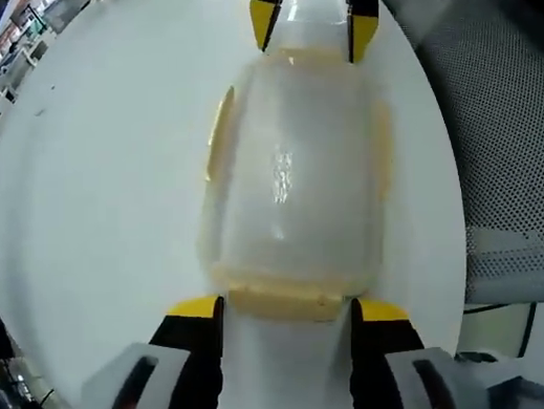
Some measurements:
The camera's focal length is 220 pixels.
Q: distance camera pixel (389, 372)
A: ~42 millimeters.
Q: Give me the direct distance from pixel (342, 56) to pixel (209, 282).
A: ~216 millimeters.
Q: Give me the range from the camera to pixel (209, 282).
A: ~133 millimeters.
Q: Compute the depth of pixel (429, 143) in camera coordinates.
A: ~140 millimeters.
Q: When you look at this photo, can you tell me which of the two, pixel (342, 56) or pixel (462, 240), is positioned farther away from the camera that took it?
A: Pixel (342, 56).
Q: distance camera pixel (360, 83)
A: ~156 millimeters.
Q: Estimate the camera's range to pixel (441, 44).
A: ~155 millimeters.
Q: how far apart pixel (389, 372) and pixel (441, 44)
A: ~317 millimeters.
